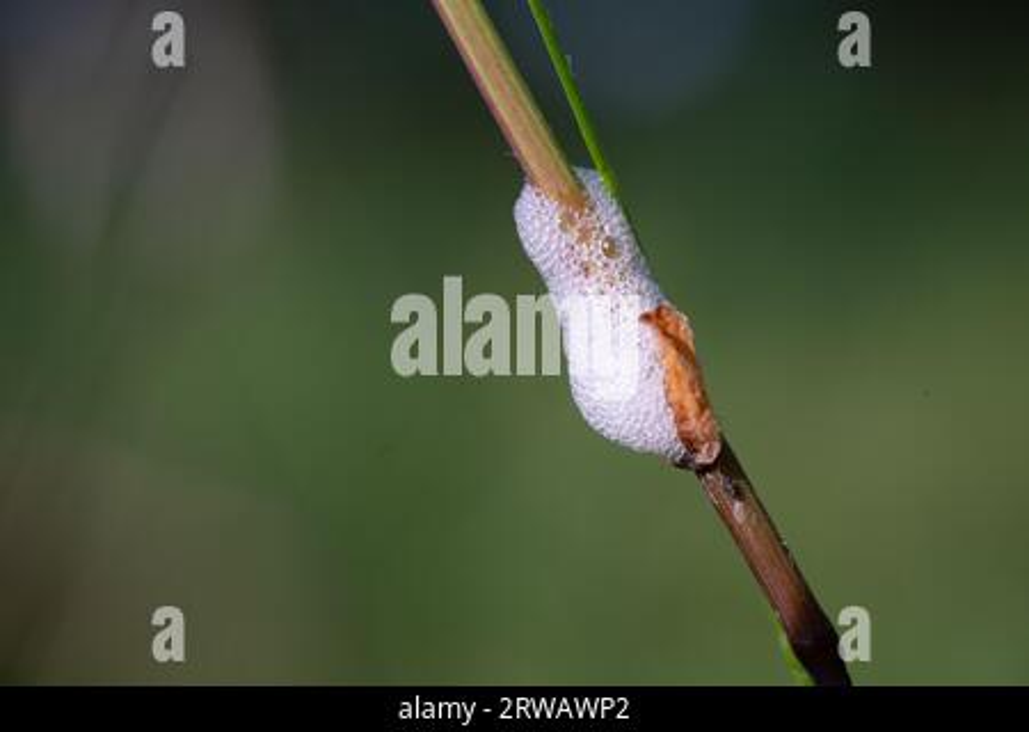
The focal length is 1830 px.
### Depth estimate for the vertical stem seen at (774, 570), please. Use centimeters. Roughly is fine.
approximately 9 cm

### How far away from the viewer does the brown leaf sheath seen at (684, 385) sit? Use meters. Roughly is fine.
approximately 0.10 m

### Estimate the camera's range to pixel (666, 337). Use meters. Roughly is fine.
approximately 0.10 m

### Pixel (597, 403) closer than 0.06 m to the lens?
nope

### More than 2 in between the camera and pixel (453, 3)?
yep

